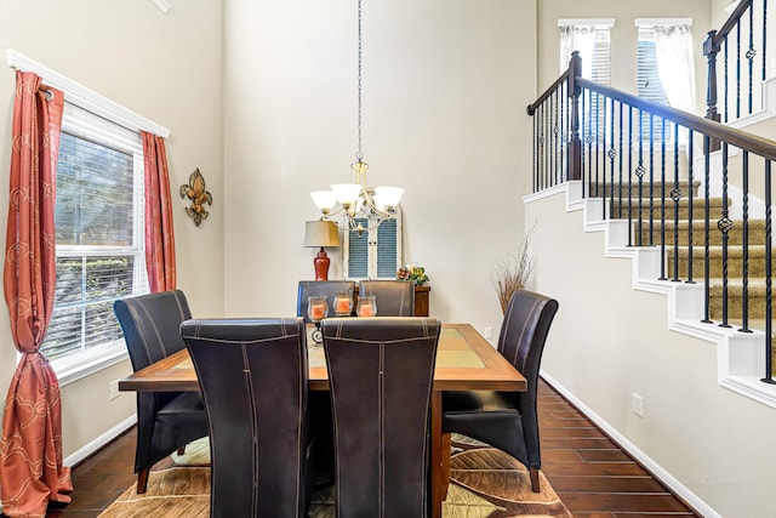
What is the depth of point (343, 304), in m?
2.203
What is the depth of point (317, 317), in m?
2.143
